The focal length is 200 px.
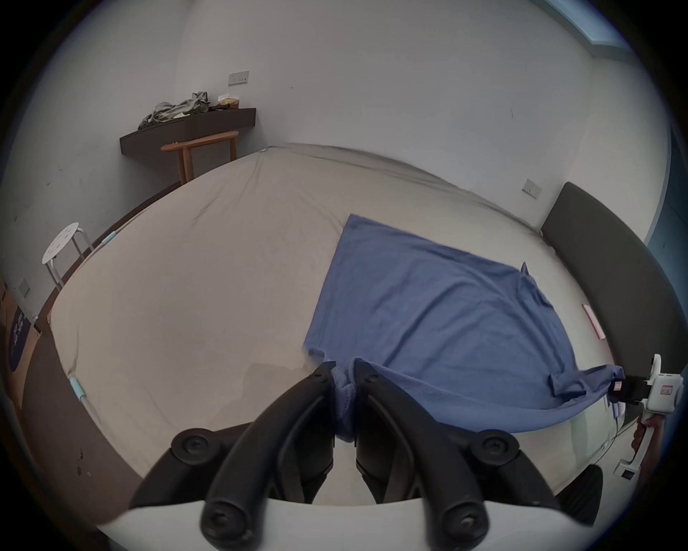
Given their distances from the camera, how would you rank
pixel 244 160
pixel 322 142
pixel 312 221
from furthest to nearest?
pixel 322 142
pixel 244 160
pixel 312 221

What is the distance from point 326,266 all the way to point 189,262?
25.5cm

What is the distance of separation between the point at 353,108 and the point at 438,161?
0.617m

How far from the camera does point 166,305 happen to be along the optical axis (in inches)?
9.14

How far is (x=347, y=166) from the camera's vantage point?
2.807 ft

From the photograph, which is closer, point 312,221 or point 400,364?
point 400,364

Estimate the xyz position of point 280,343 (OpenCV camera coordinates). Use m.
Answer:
(-0.082, 0.085, 0.242)

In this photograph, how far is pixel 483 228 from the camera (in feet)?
2.249

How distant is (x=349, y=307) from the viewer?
0.300 meters

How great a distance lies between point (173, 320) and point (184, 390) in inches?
4.18

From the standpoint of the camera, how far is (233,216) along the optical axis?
16.48 inches

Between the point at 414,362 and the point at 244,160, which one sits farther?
the point at 244,160

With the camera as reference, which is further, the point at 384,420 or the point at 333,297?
the point at 333,297

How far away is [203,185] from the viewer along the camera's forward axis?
1.731 feet

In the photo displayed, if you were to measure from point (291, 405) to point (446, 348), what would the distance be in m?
0.279

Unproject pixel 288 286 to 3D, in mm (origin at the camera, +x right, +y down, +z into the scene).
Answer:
(-86, 15, 310)

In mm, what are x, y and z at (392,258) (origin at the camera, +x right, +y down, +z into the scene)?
(97, -36, 405)

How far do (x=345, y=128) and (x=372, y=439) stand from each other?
1.394m

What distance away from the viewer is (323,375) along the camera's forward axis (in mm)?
91

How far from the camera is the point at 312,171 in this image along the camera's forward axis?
2.357ft

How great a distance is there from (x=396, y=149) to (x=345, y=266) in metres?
1.100

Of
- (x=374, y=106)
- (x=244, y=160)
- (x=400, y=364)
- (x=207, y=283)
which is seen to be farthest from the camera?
(x=374, y=106)

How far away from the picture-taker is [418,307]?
0.325 metres
